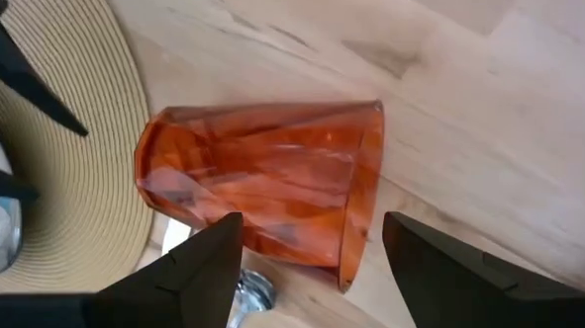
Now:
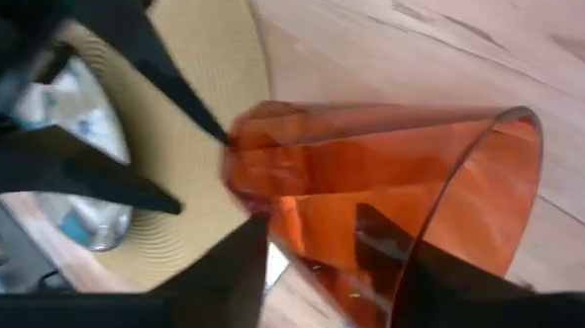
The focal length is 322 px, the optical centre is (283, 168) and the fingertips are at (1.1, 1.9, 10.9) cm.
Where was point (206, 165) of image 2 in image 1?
[91, 170]
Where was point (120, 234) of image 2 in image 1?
[12, 252]
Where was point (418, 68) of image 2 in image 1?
[259, 69]
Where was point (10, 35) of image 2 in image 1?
out of view
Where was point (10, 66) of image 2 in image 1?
out of view
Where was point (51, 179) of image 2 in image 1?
out of view
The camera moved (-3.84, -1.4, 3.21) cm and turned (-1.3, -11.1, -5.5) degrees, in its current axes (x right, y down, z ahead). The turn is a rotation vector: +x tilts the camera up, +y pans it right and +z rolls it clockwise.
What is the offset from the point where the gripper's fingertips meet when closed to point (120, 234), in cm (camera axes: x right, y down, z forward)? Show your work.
Match in image 1: (12, 252)
Lens distortion: small, but the shift is too small to rely on once the turn is undone
Estimated depth ≈ 29.8 cm
Right of the camera = (x − centre x) × depth ÷ focal length = (120 − 283) × 29.8 ÷ 322 = -15.1 cm
Down from the camera = (y − centre y) × depth ÷ focal length = (234 − 168) × 29.8 ÷ 322 = 6.1 cm
Offset = (right, down, depth) − fingertips = (-15.1, 6.1, 29.8) − (1.1, 1.9, 10.9) = (-16.2, 4.2, 18.9) cm
Would the fingertips close on that exact spot? no
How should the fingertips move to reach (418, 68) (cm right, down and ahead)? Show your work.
Match in image 1: (259, 69)
Lens distortion: small
Corrected for the turn = (259, 69) rotated by (1.3, 11.1, 5.5) degrees = (332, 61)
Parallax in x = 332 − 418 = -86 px
Pixels from centre = 332 − 283 = 49 px
Depth = (focal length × move right − pixels from centre × move ahead) ÷ parallax = (322 × (-3.84) − 49 × 3.21) ÷ (-86) = (-1236.48 − 157.29) ÷ (-86) = -1393.77 ÷ (-86) = 16.2 cm
Right of the camera = (x − centre x) × depth ÷ focal length = (418 − 283) × 16.2 ÷ 322 = 6.8 cm
Down from the camera = (y − centre y) × depth ÷ focal length = (68 − 168) × 16.2 ÷ 322 = -5.0 cm
Offset = (right, down, depth) − fingertips = (6.8, -5.0, 16.2) − (1.1, 1.9, 10.9) = (5.7, -6.9, 5.3) cm
Would the fingertips close on that exact spot? no
